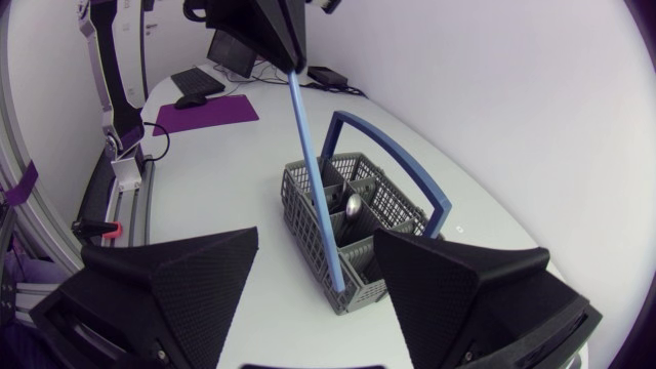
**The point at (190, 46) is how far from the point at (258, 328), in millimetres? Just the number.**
2777

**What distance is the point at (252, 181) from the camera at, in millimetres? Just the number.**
487

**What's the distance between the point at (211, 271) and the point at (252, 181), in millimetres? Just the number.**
439

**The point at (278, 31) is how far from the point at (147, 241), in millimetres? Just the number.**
384

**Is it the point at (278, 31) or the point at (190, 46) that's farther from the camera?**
point at (190, 46)

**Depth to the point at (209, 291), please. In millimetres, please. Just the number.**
60

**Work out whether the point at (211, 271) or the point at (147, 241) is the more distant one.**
point at (147, 241)

